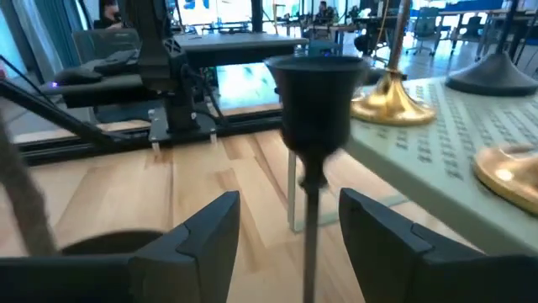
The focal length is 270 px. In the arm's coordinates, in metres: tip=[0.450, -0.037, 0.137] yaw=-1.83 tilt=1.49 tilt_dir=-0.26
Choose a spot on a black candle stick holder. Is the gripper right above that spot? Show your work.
Black candle stick holder: pixel (313, 126)
Going straight down, the gripper lands at: (292, 199)
Gap right in the image ≈ 0.005 m
Gap up in the image ≈ -0.012 m, ignoring height (the point only appears above the landing spot because of the viewpoint)
Image right, in the arm's axes = (cos(yaw), sin(yaw)) = (cos(-1.83), sin(-1.83)) = (-0.256, -0.967)
Image up, in the arm's axes = (-sin(yaw), cos(yaw)) = (0.967, -0.256)
Move = gap right × image right + gap up × image up = 0.005 × (-0.256, -0.967) + (-0.012) × (0.967, -0.256) = (-0.013, -0.002) m
Target = tip + move = (0.450, -0.037) + (-0.013, -0.002) = (0.437, -0.039) m
Length of the move = √((-0.013)² + (-0.002)²) = 0.013 m
Lined up (within 0.02 m)? 0.013 < 0.02, so yes
